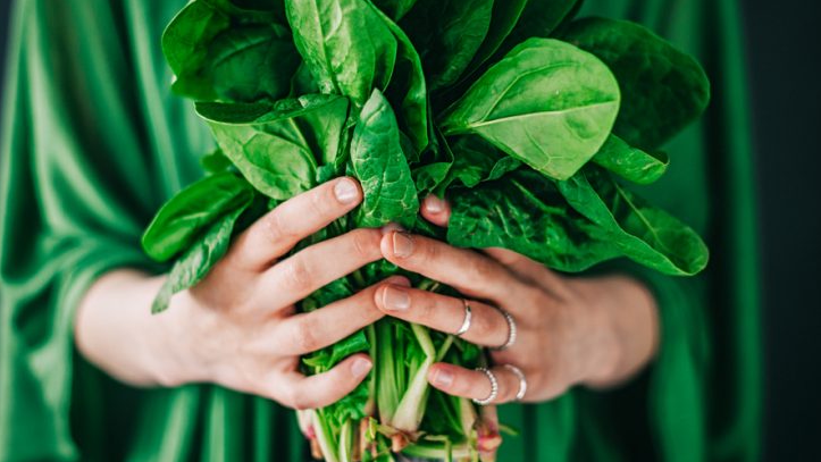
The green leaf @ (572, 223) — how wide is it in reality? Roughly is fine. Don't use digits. forty-nine millimetres
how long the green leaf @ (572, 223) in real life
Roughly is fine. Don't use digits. one hundred thirty-one millimetres
